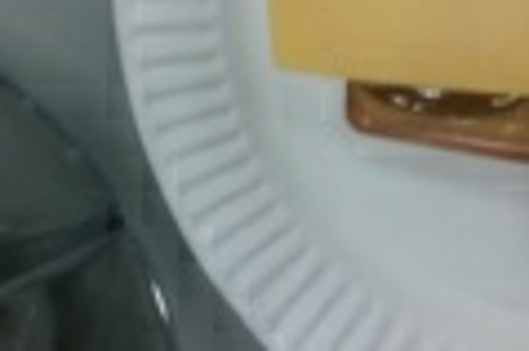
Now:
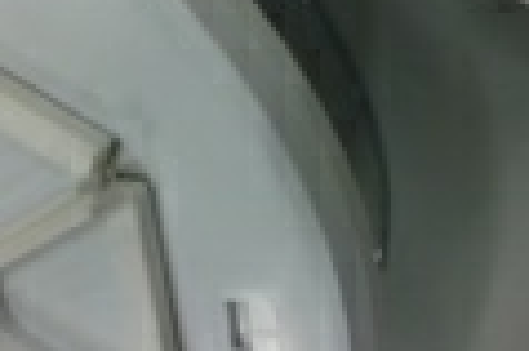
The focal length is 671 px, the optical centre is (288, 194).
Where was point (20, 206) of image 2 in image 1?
out of view
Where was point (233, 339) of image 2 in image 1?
out of view
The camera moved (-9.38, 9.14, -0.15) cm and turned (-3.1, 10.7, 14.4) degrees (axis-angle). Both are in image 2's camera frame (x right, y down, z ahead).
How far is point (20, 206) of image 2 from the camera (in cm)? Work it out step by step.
Match in image 1: out of view, so can't triangulate
Depth ≈ 18.2 cm
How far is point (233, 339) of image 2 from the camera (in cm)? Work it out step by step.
Match in image 1: out of view, so can't triangulate
Depth ≈ 17.9 cm
